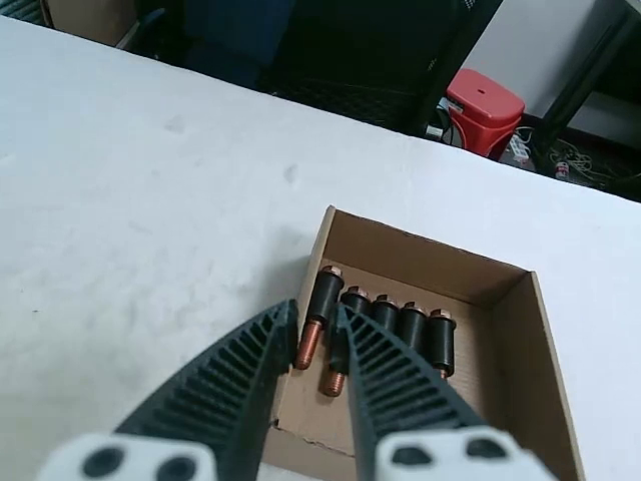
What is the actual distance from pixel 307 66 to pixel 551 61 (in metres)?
2.026

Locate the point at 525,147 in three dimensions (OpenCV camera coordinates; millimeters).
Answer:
(1050, -501, 2441)

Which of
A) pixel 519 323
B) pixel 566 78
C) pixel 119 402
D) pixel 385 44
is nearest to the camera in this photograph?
pixel 119 402

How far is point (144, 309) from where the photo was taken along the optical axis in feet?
0.885

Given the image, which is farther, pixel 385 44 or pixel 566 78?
pixel 566 78

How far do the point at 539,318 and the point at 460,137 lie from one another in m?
1.141

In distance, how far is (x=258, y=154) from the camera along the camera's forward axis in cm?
40.0

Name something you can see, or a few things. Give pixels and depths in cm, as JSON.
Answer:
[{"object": "red container", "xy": [483, 105], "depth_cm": 138.3}, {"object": "box", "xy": [511, 342], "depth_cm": 30.6}]

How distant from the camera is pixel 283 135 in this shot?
1.412ft

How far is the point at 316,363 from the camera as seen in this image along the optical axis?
0.895ft

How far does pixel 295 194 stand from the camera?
1.233 ft

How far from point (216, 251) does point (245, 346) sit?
213mm

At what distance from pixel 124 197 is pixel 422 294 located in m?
0.227

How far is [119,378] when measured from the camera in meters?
0.240

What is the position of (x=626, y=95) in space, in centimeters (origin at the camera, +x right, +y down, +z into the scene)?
(148.5, -72.8, 226.5)

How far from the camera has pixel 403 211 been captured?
39.6 cm

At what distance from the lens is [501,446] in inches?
3.01

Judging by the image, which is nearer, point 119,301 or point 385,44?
point 119,301
